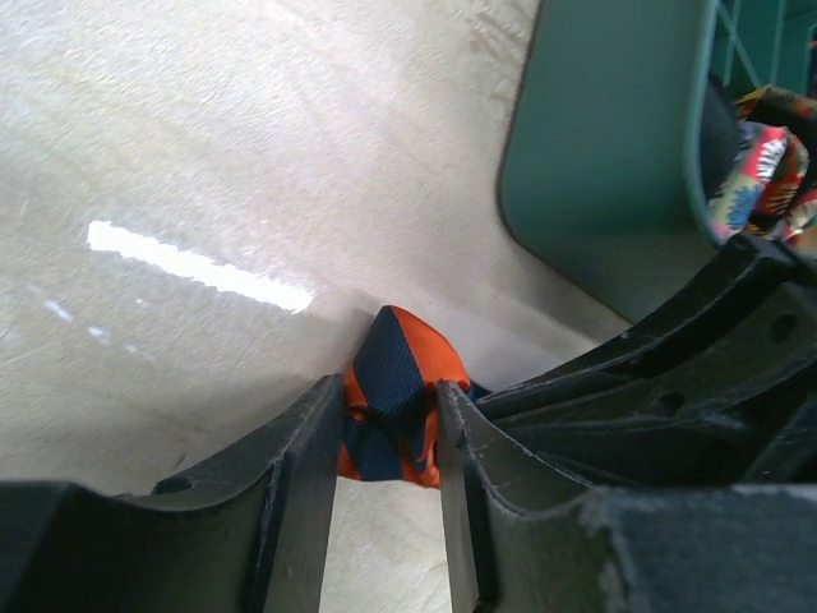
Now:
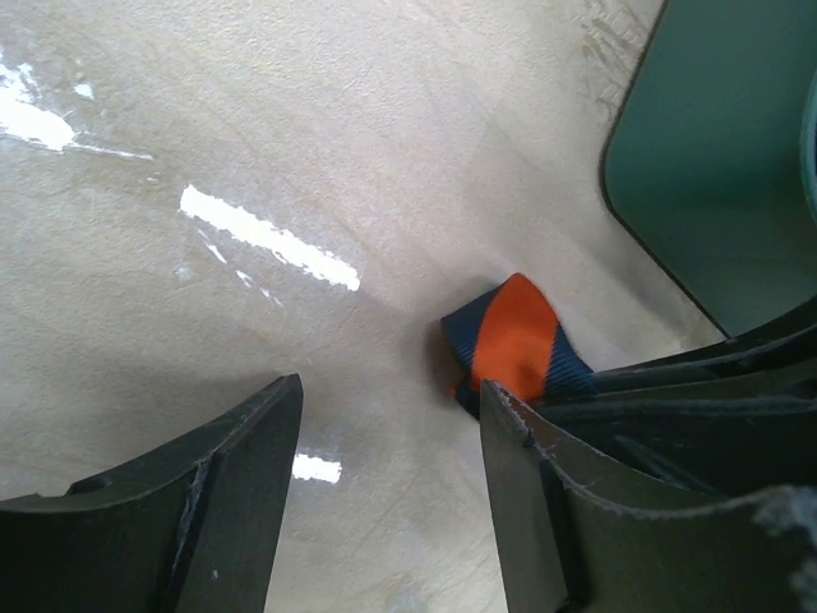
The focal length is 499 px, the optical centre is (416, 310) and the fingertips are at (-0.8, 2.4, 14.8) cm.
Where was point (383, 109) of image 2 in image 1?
[253, 122]
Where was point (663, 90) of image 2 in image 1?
[554, 82]
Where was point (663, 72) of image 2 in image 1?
[552, 64]
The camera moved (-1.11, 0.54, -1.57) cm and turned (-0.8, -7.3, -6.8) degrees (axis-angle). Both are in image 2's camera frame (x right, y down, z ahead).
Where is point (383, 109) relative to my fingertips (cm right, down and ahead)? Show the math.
Match in image 1: (253, 122)
Lens distortion: small
With the camera's turn undone = (253, 122) rotated by (0.8, 7.3, 6.8) degrees = (343, 106)
Parallax in x = 343 - 383 = -40 px
Pixels from centre = 343 - 416 = -73 px
Depth = (focal length * move right - pixels from centre * move ahead) / parallax = (499 * (-1.11) - (-73) * (-1.57)) / (-40) = (-553.89 - 114.61) / (-40) = -668.5 / (-40) = 16.7 cm
Right of the camera = (x - centre x) * depth / focal length = (383 - 416) * 16.7 / 499 = -1.1 cm
Down from the camera = (y - centre y) * depth / focal length = (109 - 310) * 16.7 / 499 = -6.7 cm
From the fingertips = (right, down, depth) - fingertips = (-1.1, -6.7, 16.7) - (-0.8, 2.4, 14.8) = (-0.3, -9.1, 1.9) cm
Between the fingers? no
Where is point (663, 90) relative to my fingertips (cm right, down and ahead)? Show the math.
Match in image 1: (554, 82)
Lens distortion: small
With the camera's turn undone = (554, 82) rotated by (0.8, 7.3, 6.8) degrees = (655, 85)
Parallax in x = 655 - 663 = -8 px, too small to triangulate
Depth ~ 21.0 cm
Right of the camera ~ 10.5 cm
Down from the camera ~ -9.4 cm
From the fingertips = (right, down, depth) - fingertips = (10.5, -9.4, 21.0) - (-0.8, 2.4, 14.8) = (11.3, -11.8, 6.2) cm
Between the fingers? no
